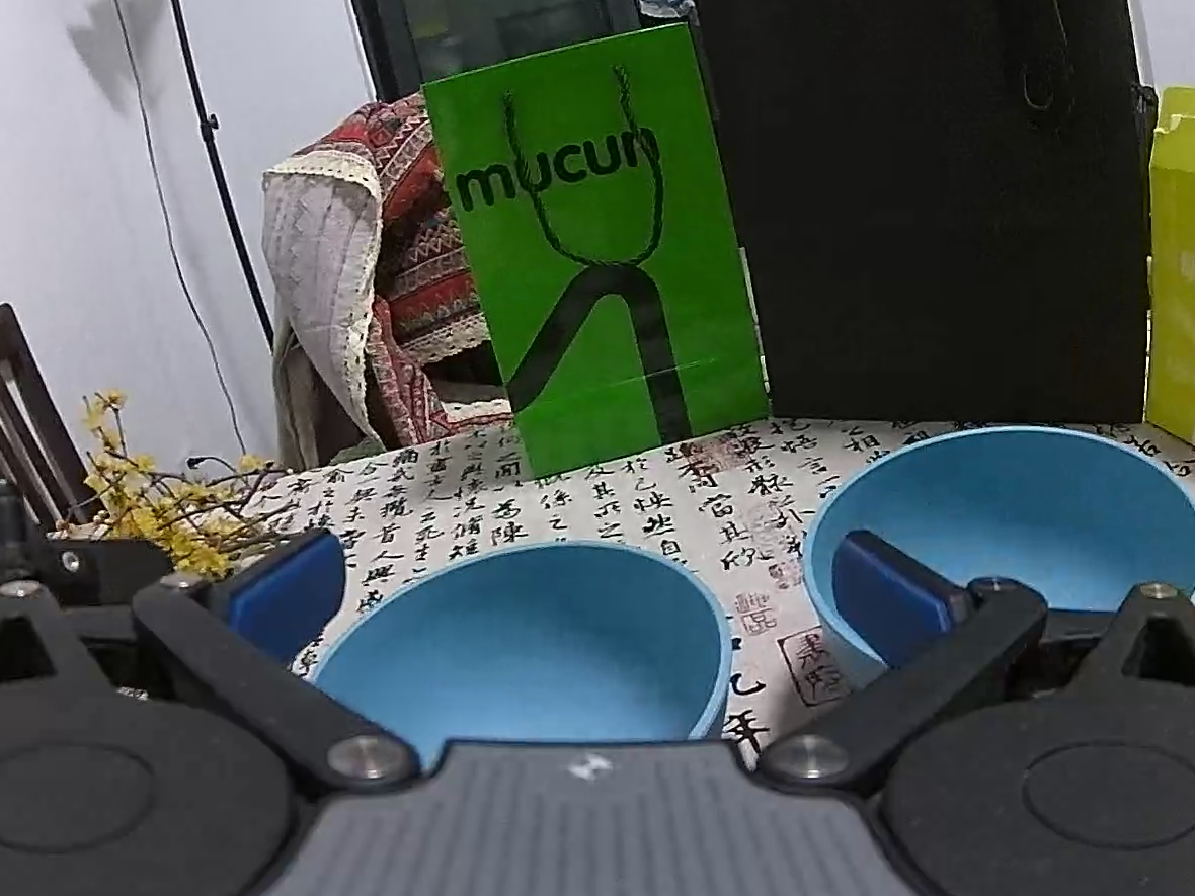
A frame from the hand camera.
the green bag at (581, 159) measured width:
170 millimeters
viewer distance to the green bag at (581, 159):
461 millimeters
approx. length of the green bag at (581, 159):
273 millimeters
